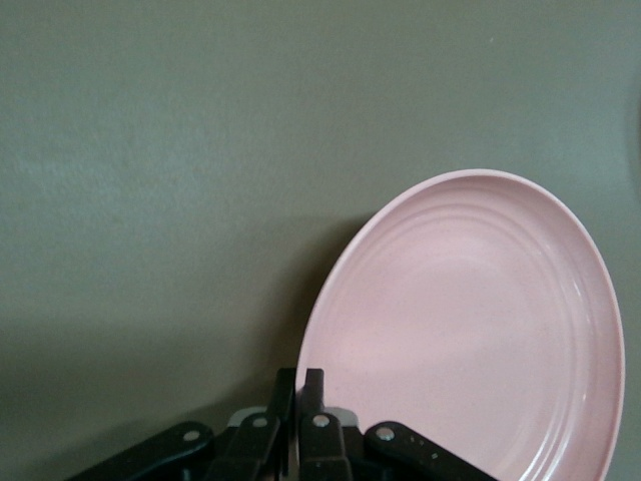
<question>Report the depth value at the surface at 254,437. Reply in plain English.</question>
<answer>By my estimate, the surface at 254,437 is 10.9cm from the camera.</answer>
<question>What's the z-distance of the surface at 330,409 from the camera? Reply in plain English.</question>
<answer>In camera coordinates, the surface at 330,409 has a depth of 14.7cm.</answer>
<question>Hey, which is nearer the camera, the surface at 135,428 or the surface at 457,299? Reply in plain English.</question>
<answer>From the camera's viewpoint, the closer of the surface at 135,428 and the surface at 457,299 is the surface at 135,428.</answer>
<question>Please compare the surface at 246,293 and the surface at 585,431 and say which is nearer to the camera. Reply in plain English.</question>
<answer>Weighing the surface at 246,293 against the surface at 585,431 for camera distance, the nearer is the surface at 246,293.</answer>
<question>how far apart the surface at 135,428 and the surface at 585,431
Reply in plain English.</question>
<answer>distance from the surface at 135,428 to the surface at 585,431 is roughly 21.5cm</answer>
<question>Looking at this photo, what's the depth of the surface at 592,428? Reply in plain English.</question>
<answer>The distance between the lens and the surface at 592,428 is 19.8cm.</answer>
